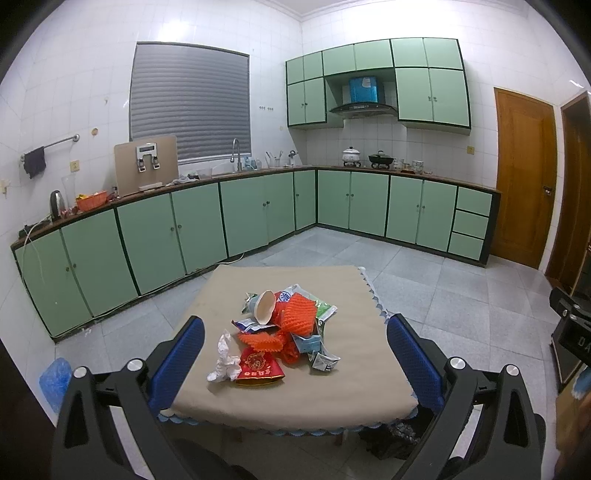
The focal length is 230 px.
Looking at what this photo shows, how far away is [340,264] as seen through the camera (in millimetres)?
1963

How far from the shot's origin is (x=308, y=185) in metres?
2.643

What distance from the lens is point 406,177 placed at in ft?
6.568

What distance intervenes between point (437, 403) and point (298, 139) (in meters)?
3.438

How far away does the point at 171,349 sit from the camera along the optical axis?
0.089 metres

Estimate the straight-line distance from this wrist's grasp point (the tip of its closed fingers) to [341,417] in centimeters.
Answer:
33.9

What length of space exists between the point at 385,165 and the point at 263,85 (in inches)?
72.85

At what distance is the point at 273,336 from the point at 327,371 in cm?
14.6

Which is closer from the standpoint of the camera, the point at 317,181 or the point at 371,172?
the point at 371,172

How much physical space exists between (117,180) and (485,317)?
2.842m

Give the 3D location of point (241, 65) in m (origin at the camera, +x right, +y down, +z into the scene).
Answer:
(-0.657, -2.222, 1.978)

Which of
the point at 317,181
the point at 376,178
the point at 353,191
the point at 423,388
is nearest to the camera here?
the point at 423,388

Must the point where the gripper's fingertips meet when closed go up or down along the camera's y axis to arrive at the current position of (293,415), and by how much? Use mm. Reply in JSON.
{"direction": "down", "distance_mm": 261}

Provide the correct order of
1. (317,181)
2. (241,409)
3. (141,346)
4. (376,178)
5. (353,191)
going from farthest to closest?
(317,181) > (353,191) > (376,178) > (141,346) > (241,409)

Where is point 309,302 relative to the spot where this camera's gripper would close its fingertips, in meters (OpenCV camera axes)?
(0.032, 0.083, 0.379)

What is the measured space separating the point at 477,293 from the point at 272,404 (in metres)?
1.809

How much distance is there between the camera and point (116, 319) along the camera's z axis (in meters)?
1.195

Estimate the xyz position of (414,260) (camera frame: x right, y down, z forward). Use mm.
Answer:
(1136, 92, 1958)

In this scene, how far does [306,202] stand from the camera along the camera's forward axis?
2.693m

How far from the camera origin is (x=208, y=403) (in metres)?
0.340

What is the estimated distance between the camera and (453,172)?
2.027 meters

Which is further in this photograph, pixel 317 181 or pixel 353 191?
pixel 317 181

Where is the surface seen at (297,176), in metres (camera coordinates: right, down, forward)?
(0.015, -0.840, 2.445)

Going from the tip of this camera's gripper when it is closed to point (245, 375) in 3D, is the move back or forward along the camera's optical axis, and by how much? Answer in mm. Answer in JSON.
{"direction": "forward", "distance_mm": 258}

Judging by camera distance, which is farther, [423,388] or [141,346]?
[141,346]

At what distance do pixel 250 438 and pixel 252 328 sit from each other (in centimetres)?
54.3

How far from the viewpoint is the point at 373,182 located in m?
2.254
